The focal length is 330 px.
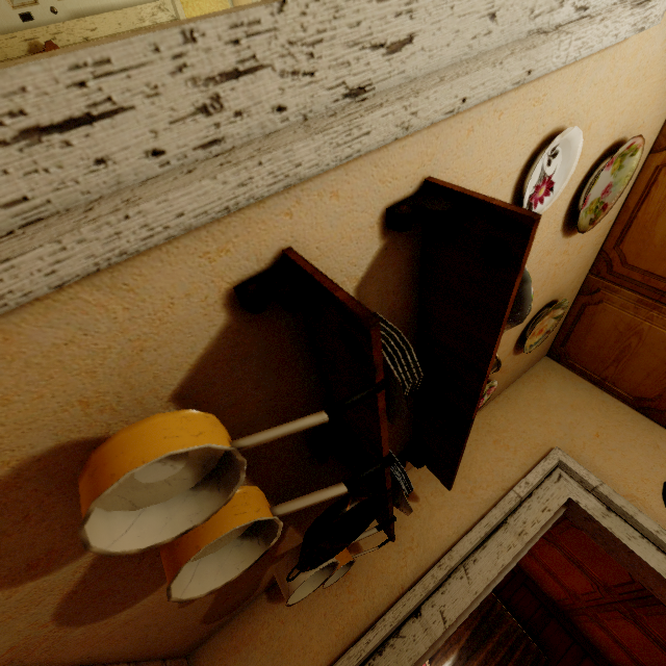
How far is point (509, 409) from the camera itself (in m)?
2.31

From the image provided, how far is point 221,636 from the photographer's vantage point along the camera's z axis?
1.72 metres

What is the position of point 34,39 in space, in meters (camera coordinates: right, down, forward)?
(-2.69, -2.66, 3.01)

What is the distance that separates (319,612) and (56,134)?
217 centimetres

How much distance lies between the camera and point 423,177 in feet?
2.58

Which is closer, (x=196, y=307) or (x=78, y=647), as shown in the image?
(x=196, y=307)

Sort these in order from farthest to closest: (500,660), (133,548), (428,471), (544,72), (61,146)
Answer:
(500,660)
(428,471)
(544,72)
(133,548)
(61,146)

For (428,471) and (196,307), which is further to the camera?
(428,471)

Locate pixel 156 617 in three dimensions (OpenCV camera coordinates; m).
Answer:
(-0.67, 1.08, 1.26)

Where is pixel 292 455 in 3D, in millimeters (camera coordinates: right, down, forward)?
(-140, 428, 1166)

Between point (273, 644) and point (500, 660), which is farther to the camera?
point (500, 660)

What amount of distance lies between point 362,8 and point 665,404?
2621 mm

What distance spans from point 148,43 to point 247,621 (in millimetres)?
2312

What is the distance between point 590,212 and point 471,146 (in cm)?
99

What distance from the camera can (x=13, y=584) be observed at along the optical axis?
76 cm

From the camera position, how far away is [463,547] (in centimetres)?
179

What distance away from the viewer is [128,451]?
48 centimetres

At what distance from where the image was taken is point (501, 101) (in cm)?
79

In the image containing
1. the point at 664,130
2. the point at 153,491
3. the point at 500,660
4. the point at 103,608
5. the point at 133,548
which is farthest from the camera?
the point at 500,660

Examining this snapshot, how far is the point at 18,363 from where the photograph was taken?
516mm

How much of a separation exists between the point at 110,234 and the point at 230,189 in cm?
17

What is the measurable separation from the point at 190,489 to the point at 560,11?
1.29 metres

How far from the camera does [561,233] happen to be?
4.70 ft
